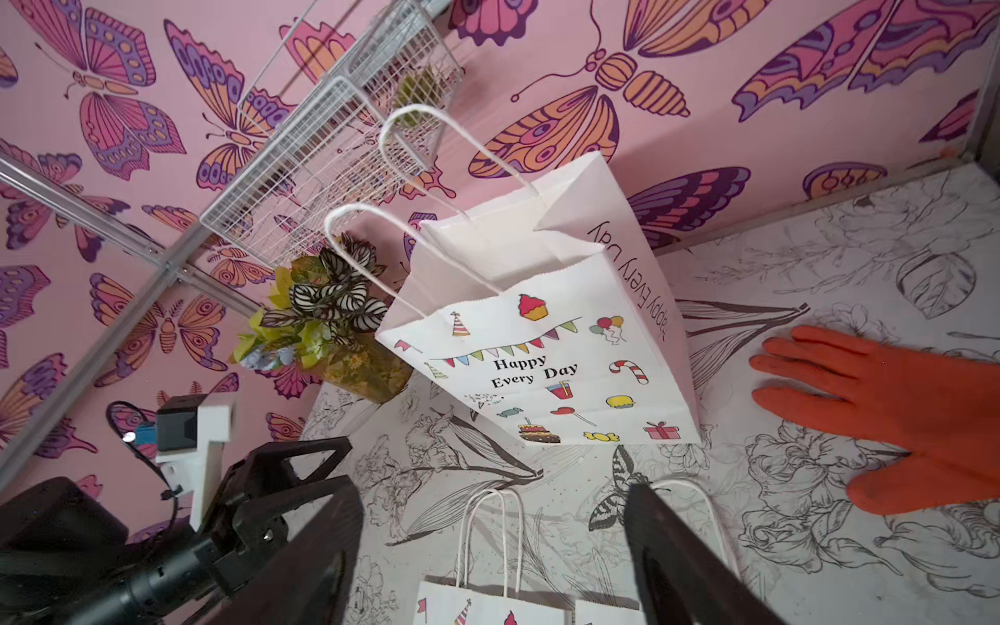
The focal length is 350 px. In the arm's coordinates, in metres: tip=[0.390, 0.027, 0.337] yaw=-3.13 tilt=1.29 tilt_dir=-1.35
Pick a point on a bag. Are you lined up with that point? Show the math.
Bag: at (543, 328)
Going straight down, the gripper lands at: (727, 616)
Error right in the image ≈ -0.026 m
Error up in the image ≈ 0.142 m
Image right, in the arm's axes = (cos(yaw), sin(yaw)) = (cos(-3.13), sin(-3.13)) = (-1.000, -0.012)
Image up, in the arm's axes = (-sin(yaw), cos(yaw)) = (0.012, -1.000)
Move = error right * image right + error up * image up = -0.026 * (-1.000, -0.012) + 0.142 * (0.012, -1.000) = (0.028, -0.142) m
New position = tip + move = (0.390, 0.027) + (0.028, -0.142) = (0.418, -0.115) m
Length of the move = sqrt(0.028^2 + (-0.142)^2) = 0.145 m
Lined up (within 0.02 m)? 0.145 >= 0.02, so no
